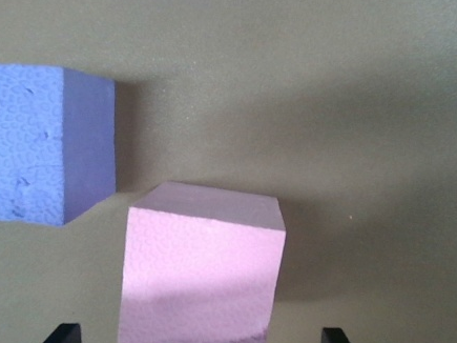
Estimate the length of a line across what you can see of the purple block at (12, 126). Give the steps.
Physical size: about 6.0 cm
Edge pixels: (8, 220), (15, 65)
Size in pixels = sqrt((15 - 8)^2 + (220 - 65)^2) = 155 px
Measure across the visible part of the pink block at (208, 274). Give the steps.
Physical size: about 5.9 cm
Edge pixels: (124, 260), (275, 286)
Size in pixels = sqrt((275 - 124)^2 + (286 - 260)^2) = 153 px
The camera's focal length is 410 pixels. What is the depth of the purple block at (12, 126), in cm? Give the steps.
Distance = focal length * physical size / size in pixels = 410 * 6.0 / 155 = 15.9 cm
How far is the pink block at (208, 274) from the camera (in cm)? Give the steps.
Distance = focal length * physical size / size in pixels = 410 * 5.9 / 153 = 15.8 cm
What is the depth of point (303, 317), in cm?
22.3
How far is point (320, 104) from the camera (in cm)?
20.1
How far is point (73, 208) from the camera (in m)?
0.17
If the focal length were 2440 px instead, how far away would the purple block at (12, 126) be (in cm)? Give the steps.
Distance = focal length * physical size / size in pixels = 2440 * 6.0 / 155 = 94.5 cm
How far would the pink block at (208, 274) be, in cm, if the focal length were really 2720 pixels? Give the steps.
Distance = focal length * physical size / size in pixels = 2720 * 5.9 / 153 = 104.9 cm
